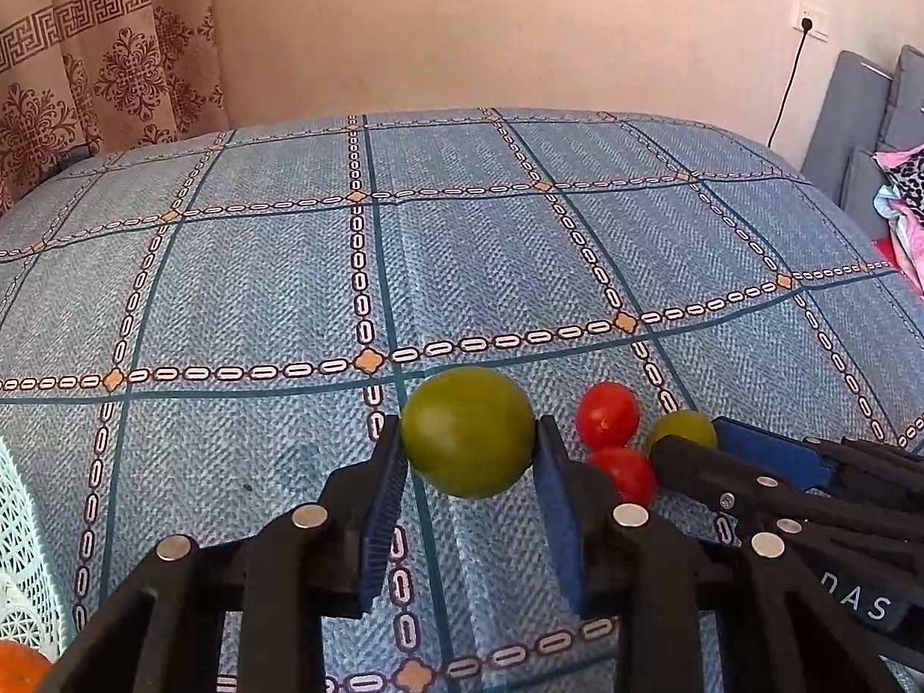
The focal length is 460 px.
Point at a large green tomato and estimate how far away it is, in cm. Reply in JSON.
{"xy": [469, 420], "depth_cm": 10.4}
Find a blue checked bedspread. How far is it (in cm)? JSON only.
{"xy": [190, 328], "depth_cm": 19.4}
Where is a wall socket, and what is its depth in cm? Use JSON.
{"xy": [802, 7], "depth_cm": 80.4}
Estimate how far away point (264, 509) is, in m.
0.146
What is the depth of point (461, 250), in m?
0.248
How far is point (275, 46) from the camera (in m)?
0.795
